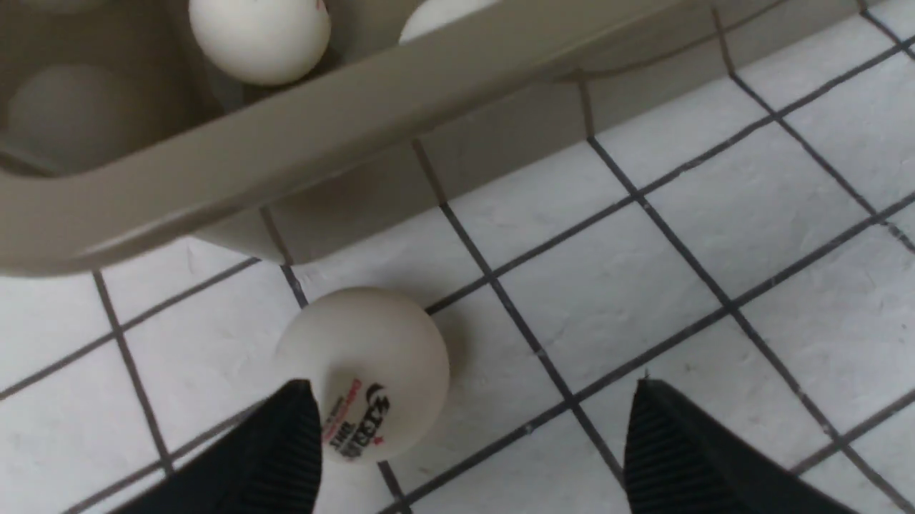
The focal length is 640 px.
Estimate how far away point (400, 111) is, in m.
0.093
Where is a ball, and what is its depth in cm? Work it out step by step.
Pixel: (360, 343)
Endpoints: (329, 294), (409, 447)
Span in pixels = √((409 - 329)² + (447 - 294)²) = 173 px
Actual span ≈ 3.9 cm
Distance = focal length × actual span / span in pixels = 640 × 3.9 / 173 = 14.4 cm
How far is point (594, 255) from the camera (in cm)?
17.7
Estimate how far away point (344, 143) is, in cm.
9.2
